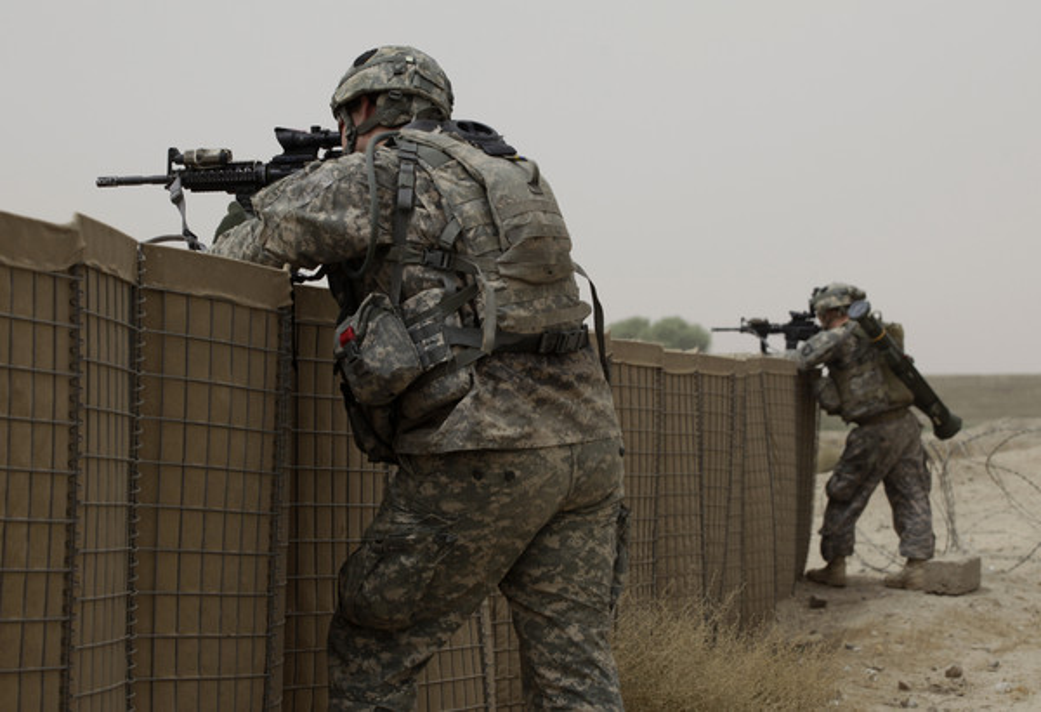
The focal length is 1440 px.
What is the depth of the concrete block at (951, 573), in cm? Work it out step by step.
Edges: (923, 575), (982, 575)
Physical size ≈ 39.7 cm
Size in the image = 982 - 923 = 59 px
Depth = focal length · physical size / size in the image = 1440 · 39.7 / 59 = 968.9 cm
